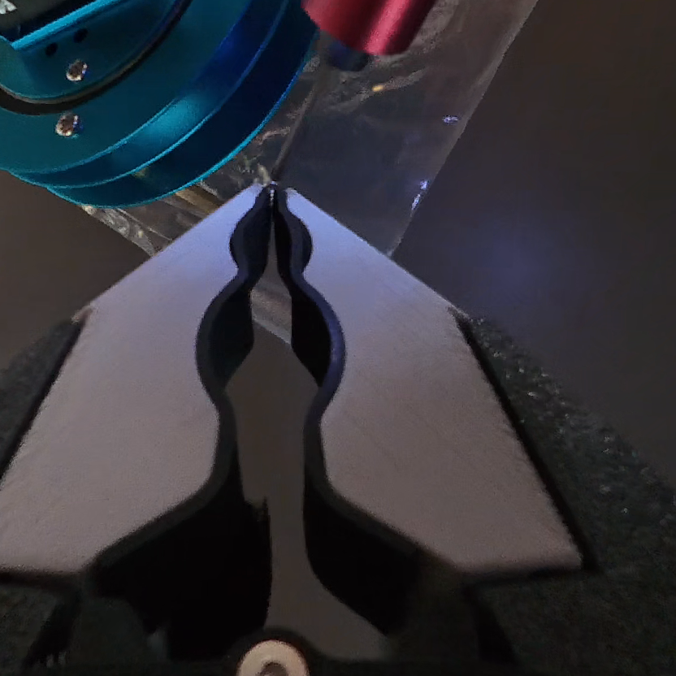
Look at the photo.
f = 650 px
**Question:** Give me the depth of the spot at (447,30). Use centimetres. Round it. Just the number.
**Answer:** 20

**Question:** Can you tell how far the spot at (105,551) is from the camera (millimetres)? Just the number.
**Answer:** 66

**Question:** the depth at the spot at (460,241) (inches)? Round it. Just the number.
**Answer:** 7

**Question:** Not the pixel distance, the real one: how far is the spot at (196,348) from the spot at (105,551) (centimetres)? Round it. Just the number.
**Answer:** 3

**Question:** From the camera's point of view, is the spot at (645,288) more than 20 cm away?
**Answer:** No.

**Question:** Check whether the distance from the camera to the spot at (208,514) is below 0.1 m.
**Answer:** Yes.

